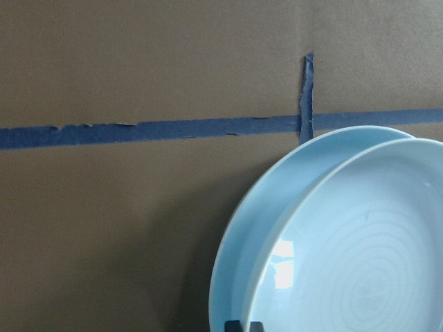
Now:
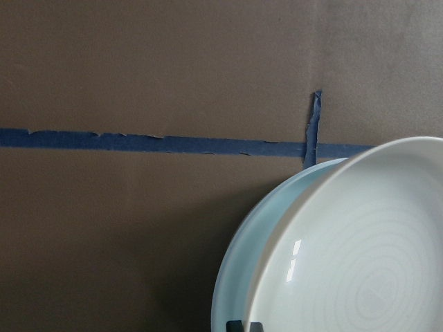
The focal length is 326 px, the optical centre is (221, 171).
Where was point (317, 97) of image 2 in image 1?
[308, 61]
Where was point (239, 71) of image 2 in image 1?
[216, 39]
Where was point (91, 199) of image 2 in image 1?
[59, 204]
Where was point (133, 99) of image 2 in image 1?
[95, 82]
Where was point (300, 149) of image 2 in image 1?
[294, 122]
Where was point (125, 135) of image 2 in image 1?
[91, 125]
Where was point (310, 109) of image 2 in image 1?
[302, 76]
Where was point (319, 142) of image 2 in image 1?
[315, 112]
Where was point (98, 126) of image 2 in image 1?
[57, 118]
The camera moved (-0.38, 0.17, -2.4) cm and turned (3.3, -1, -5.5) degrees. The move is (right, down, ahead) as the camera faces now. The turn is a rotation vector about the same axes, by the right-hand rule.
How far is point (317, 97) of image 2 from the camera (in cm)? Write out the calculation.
Same point in image 1: (308, 61)
Lens distortion: small
With the camera's turn undone = (308, 61) rotated by (-3.3, 1, 5.5) degrees = (322, 90)
Disparity in y = 90 − 97 = -7 px, too small to triangulate
Depth by eye ≈ 21.3 cm
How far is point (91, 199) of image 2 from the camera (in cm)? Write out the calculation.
Same point in image 1: (59, 204)
Lens distortion: small
With the camera's turn undone = (59, 204) rotated by (-3.3, 1, 5.5) degrees = (62, 207)
Disparity in x = 62 − 91 = -29 px
Pixels from centre = 62 − 221 = -159 px
Depth = (focal length × move right − pixels from centre × move ahead) / disparity = (326 × (-0.38) − (-159) × (-2.4)) / (-29) = (-123.88 − 381.6) / (-29) = -505.48 / (-29) = 17.4 cm
